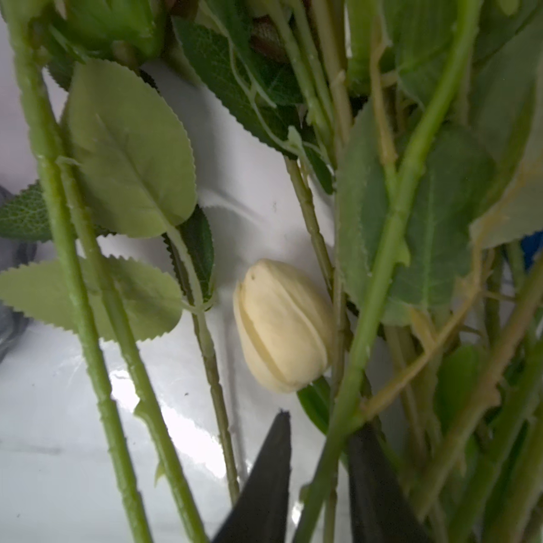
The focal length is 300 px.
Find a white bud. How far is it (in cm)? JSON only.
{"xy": [283, 313], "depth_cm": 9.5}
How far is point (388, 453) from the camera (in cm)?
10.1
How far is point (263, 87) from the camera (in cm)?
9.5
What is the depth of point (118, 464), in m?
0.078
